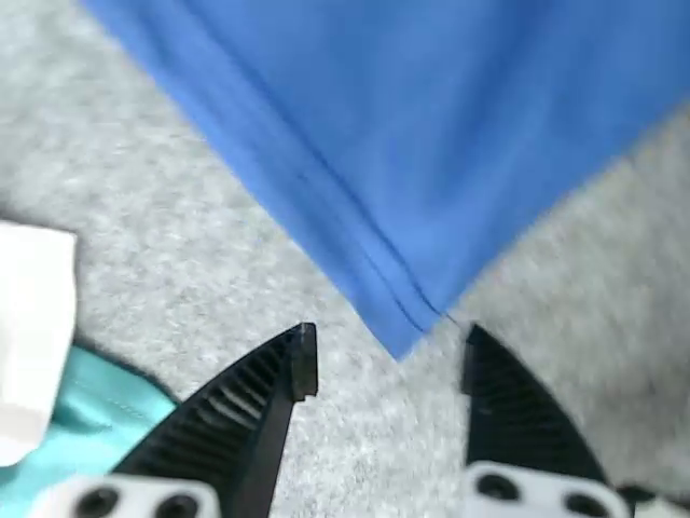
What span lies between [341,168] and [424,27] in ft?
0.141

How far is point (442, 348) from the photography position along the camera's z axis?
0.537 ft

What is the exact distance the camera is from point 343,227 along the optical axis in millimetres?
150

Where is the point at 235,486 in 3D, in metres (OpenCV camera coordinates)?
(-0.016, 0.037, 0.078)

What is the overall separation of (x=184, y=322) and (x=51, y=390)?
0.158 feet

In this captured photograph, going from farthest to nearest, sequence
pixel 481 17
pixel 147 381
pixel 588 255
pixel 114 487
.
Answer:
pixel 147 381 → pixel 588 255 → pixel 481 17 → pixel 114 487

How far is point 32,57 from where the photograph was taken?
137 millimetres

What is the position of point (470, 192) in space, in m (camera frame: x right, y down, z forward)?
(0.040, -0.018, 0.143)

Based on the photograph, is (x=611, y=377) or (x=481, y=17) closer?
(x=481, y=17)

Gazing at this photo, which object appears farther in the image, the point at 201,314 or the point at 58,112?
the point at 201,314

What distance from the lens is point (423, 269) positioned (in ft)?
0.501

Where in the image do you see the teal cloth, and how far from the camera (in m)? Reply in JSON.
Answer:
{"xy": [76, 433], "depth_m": 0.163}

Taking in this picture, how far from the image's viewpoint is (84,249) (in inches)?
6.22

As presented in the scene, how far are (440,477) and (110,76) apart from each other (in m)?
0.173

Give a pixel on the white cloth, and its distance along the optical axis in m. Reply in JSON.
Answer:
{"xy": [32, 325], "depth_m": 0.169}

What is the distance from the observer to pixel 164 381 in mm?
175

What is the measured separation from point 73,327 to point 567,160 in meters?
0.166

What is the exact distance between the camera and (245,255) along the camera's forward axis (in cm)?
15.6

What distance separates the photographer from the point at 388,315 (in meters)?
0.159
